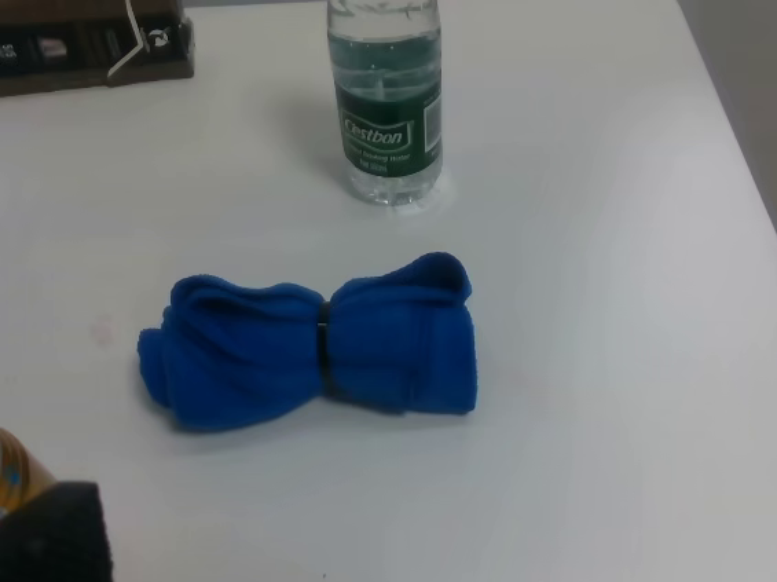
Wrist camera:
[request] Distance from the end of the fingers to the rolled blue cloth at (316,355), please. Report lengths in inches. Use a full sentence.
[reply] The Euclidean distance from the gripper fingertips to the rolled blue cloth is 11.3 inches.
